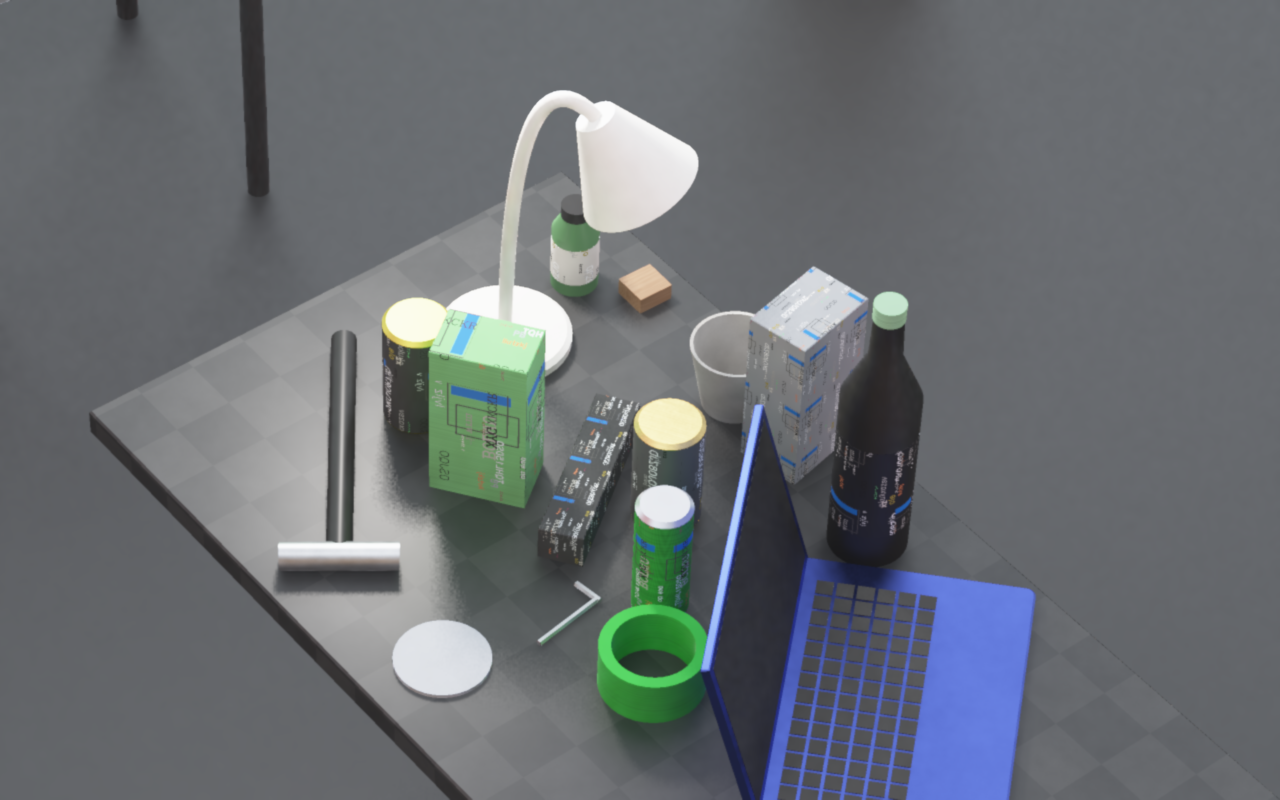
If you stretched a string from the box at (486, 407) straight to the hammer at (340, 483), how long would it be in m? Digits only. 0.17
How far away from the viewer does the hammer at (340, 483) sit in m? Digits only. 3.99
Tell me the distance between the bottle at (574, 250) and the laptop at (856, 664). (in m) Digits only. 0.55
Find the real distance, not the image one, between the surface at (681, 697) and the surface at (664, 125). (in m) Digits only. 1.71
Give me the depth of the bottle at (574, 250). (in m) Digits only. 4.17
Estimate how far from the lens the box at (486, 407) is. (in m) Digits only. 3.93
